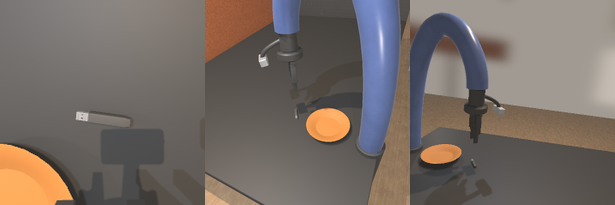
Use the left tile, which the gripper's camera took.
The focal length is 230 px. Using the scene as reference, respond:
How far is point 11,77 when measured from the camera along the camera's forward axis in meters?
0.247

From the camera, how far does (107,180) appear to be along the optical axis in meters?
0.253

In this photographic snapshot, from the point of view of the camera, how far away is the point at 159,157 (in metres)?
0.238

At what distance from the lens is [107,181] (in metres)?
0.253

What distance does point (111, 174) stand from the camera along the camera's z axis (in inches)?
9.87

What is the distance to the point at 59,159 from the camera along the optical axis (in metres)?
0.257
